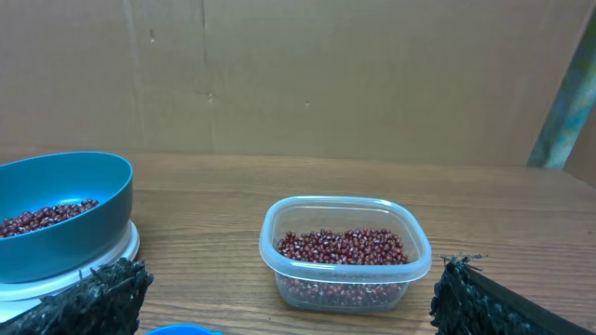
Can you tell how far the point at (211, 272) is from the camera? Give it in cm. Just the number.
33.7
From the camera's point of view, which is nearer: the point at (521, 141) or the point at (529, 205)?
point at (529, 205)
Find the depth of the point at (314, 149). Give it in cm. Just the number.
62.9
